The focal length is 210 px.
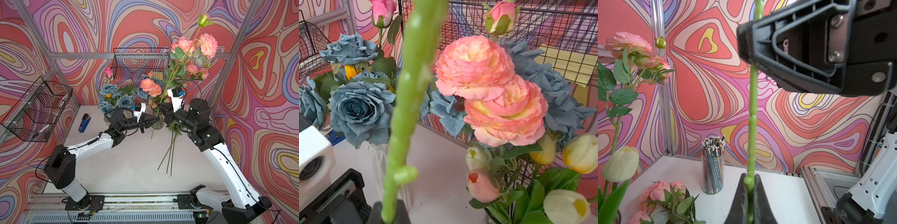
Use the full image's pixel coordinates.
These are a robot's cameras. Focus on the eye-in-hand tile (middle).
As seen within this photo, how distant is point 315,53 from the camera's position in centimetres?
66.9

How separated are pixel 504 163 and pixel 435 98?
0.11 m

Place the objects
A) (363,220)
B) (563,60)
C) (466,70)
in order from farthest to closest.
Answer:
(563,60) > (466,70) > (363,220)

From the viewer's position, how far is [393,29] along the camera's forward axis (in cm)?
38.9

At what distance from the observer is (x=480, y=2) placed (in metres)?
0.50

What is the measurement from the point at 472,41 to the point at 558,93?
0.12 meters

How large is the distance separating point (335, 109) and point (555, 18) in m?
0.45

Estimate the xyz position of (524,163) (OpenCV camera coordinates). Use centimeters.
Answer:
(9.9, 6.5, 34.7)

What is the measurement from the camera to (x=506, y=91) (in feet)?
0.76

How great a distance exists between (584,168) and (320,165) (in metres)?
0.30

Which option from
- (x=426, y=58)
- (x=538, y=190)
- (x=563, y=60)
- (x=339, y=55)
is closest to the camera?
(x=426, y=58)

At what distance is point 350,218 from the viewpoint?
0.538 feet

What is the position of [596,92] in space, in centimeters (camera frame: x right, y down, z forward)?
(28.1, -4.0, 52.1)

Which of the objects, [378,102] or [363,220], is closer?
[363,220]

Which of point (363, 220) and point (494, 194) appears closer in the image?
point (363, 220)

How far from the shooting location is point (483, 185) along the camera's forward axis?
0.915 feet

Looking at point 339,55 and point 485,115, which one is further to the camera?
point 339,55

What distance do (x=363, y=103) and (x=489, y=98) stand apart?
0.16m

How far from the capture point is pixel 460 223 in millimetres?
562

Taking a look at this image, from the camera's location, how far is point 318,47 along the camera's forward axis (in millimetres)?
674

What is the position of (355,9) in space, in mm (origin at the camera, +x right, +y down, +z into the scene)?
(-351, -366, 730)

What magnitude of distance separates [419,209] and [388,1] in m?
0.47

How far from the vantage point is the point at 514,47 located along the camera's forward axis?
0.29 meters
